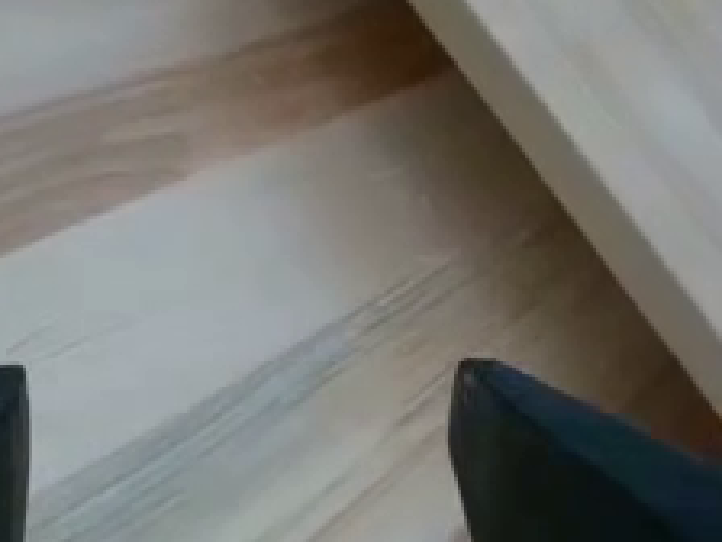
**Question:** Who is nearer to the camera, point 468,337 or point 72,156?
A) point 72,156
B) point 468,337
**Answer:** A) point 72,156

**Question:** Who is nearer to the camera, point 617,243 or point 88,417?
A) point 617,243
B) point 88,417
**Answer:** B) point 88,417

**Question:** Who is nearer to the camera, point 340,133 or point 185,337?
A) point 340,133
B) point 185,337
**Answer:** B) point 185,337

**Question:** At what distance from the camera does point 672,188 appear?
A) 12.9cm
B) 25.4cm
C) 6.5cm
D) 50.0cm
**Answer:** B) 25.4cm

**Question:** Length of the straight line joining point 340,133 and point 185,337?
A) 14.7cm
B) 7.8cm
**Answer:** B) 7.8cm

